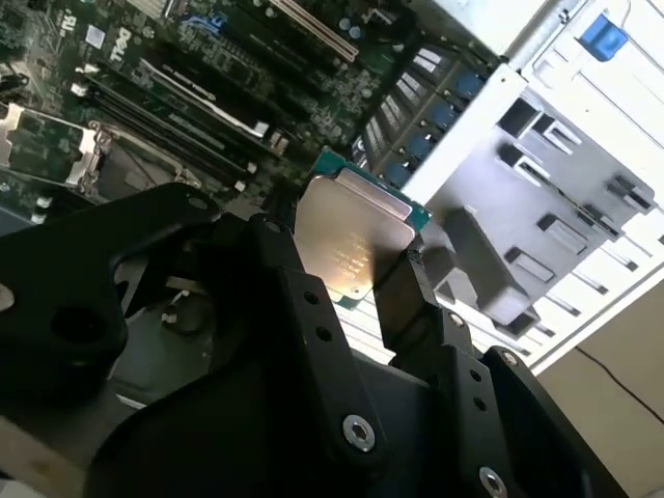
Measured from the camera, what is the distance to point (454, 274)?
0.406 m

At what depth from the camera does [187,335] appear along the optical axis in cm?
39.7

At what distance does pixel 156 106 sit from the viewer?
0.340 meters

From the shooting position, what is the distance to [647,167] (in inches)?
15.69

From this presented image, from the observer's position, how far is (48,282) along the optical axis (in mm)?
64

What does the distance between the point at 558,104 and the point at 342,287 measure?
1.073 ft

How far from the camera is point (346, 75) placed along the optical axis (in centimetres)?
32.9

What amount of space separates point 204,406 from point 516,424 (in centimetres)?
7.6

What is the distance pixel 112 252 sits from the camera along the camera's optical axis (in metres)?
0.077

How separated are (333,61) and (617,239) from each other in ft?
1.063

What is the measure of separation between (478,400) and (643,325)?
711 millimetres

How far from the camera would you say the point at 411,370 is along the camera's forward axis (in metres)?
0.111

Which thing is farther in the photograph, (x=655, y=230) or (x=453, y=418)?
(x=655, y=230)

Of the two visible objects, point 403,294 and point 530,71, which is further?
point 530,71

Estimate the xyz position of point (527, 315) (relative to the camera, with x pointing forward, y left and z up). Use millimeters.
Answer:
(446, -215, -74)

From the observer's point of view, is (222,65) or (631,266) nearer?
(222,65)

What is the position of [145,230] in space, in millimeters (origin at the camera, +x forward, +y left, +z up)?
(86, 39, 4)

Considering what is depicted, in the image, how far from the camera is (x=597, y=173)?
15.38 inches

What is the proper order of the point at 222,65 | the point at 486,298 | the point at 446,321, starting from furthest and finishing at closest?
1. the point at 222,65
2. the point at 486,298
3. the point at 446,321

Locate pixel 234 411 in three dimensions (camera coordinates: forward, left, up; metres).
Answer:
(0.066, 0.016, -0.026)

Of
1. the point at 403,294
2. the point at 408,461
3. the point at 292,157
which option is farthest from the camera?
the point at 292,157

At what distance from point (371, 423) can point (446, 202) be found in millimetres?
365

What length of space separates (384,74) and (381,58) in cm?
1.2
